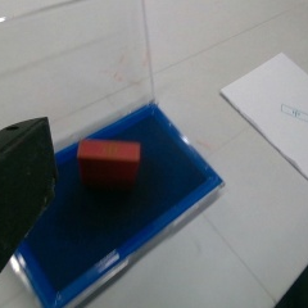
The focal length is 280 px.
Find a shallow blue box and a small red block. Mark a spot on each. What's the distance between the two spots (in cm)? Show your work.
Shallow blue box: at (119, 222), depth ~ 17.2 cm
Small red block: at (109, 165), depth ~ 15.6 cm
Offset across the image ~ 3.6 cm
Depth offset = 17.2 - 15.6 = 1.6 cm
Distance = sqrt(offset across the image**2 + depth offset**2) = sqrt(3.6**2 + 1.6**2) = 3.9 cm
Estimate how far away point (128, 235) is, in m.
0.169
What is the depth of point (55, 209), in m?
0.168
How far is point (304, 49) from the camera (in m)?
0.322
